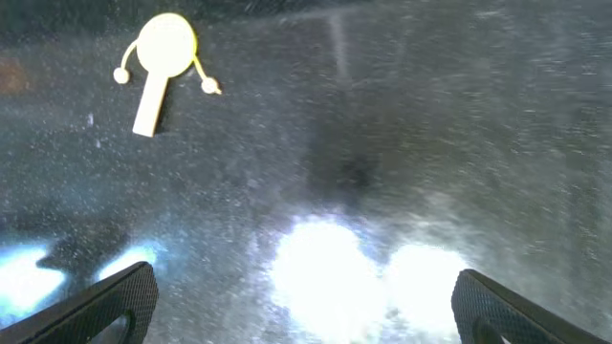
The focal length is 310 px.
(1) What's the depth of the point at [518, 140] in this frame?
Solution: Roughly 221 mm.
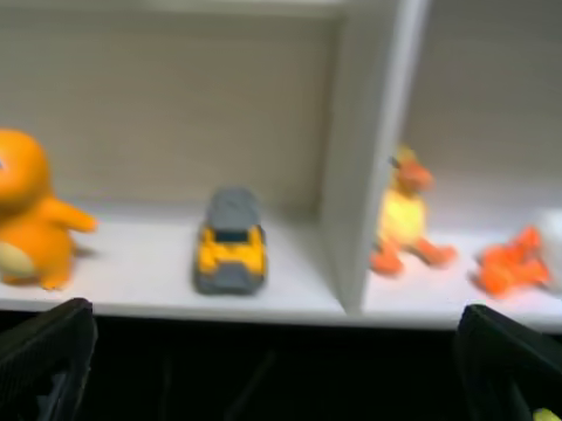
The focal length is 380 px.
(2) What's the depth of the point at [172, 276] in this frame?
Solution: Roughly 340 mm.
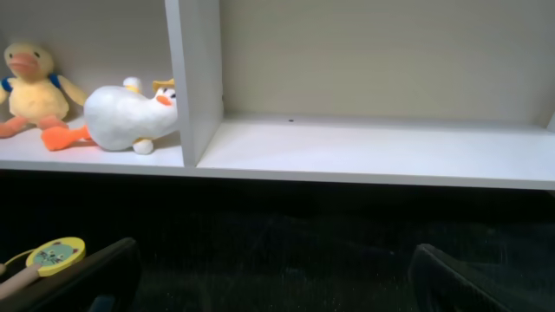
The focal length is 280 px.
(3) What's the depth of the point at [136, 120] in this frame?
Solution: Roughly 323 mm.
